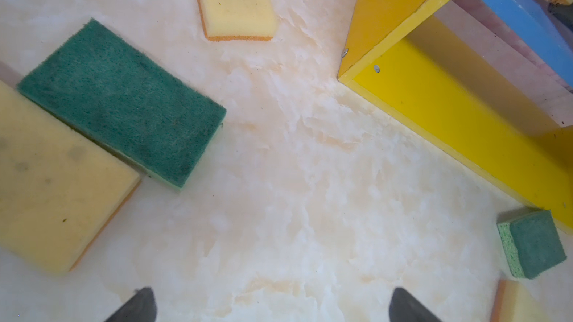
tool tip to the green sponge seen at <99, 85> along axis - 113 mm.
the pale yellow sponge seen at <236, 11> sideways correction - Left by 28 mm.
Image up/down needed from the gripper's centerline for the green sponge seen at <99, 85> - Up.
